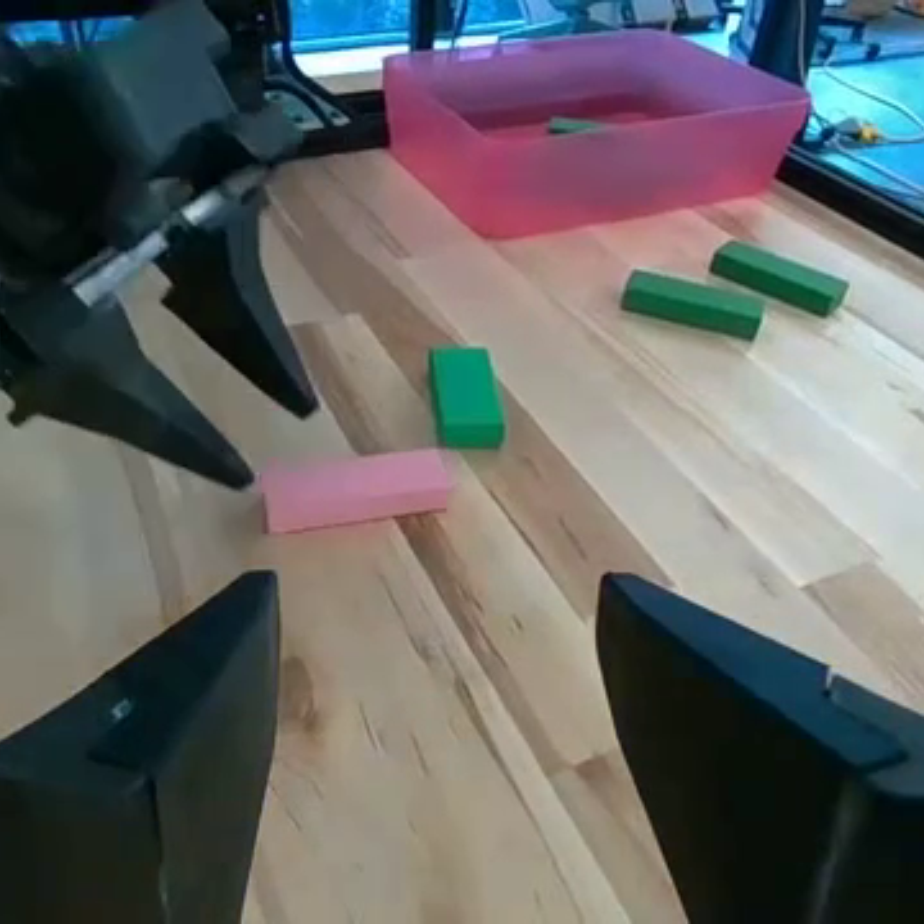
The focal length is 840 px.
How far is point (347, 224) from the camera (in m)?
0.549
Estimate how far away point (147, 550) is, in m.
0.329
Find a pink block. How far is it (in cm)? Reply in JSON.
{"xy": [358, 488], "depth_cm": 34.4}
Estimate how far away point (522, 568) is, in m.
0.326
